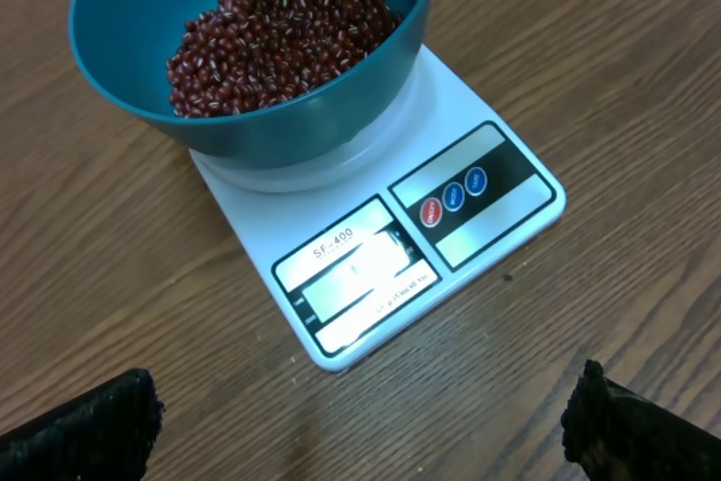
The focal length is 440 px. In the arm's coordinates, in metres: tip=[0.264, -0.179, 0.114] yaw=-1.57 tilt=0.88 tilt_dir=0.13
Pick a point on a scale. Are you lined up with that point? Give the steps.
Scale: pixel (477, 201)
Where the gripper would land if lowered straight down: (407, 414)
Gap right in the picture ≈ 0.040 m
Gap up in the picture ≈ 0.101 m
Picture right, in the arm's axes = (cos(yaw), sin(yaw)) = (cos(-1.57), sin(-1.57)) = (0.001, -1.000)
Picture up, in the arm's axes = (-sin(yaw), cos(yaw)) = (1.000, 0.001)
Move = gap right × picture right + gap up × picture up = 0.040 × (0.001, -1.000) + 0.101 × (1.000, 0.001) = (0.101, -0.040) m
Goal = tip + move = (0.264, -0.179) + (0.101, -0.040) = (0.365, -0.219) m
Distance to move = √(0.101² + (-0.040)²) = 0.109 m
Lined up (within 0.02 m)? 0.109 ≥ 0.02, so no
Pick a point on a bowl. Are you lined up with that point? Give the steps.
Bowl: pixel (278, 127)
Where the gripper would land if lowered straight down: (407, 414)
Gap right in the picture ≈ -0.039 m
Gap up in the picture ≈ 0.098 m
Picture right, in the arm's axes = (cos(yaw), sin(yaw)) = (cos(-1.57), sin(-1.57)) = (0.001, -1.000)
Picture up, in the arm's axes = (-sin(yaw), cos(yaw)) = (1.000, 0.001)
Move = gap right × picture right + gap up × picture up = -0.039 × (0.001, -1.000) + 0.098 × (1.000, 0.001) = (0.098, 0.039) m
Goal = tip + move = (0.264, -0.179) + (0.098, 0.039) = (0.362, -0.140) m
Distance to move = √(0.098² + 0.039²) = 0.105 m
Lined up (within 0.02 m)? 0.105 ≥ 0.02, so no
